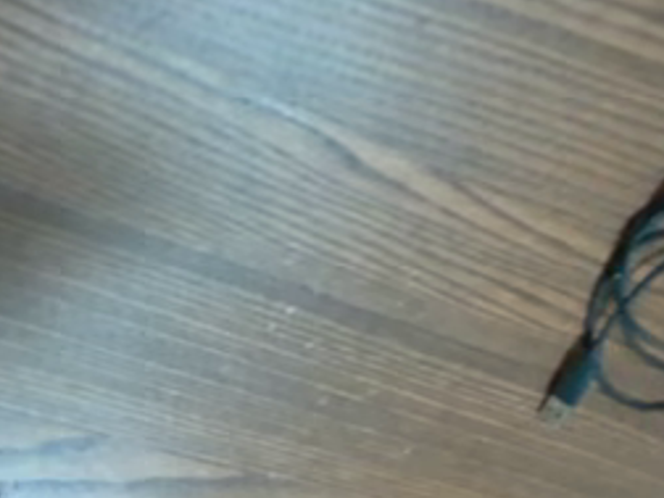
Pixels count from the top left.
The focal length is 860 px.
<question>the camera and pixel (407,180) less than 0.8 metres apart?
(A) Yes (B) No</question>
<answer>A</answer>
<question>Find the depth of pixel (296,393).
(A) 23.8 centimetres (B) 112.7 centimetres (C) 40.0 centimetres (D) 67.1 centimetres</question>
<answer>C</answer>
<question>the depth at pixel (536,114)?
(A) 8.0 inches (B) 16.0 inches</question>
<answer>B</answer>
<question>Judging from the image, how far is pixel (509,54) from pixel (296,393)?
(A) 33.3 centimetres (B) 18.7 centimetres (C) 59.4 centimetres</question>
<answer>B</answer>
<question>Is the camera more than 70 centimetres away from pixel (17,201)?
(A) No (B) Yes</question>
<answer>A</answer>
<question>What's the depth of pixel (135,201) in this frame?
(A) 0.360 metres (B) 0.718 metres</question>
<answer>A</answer>
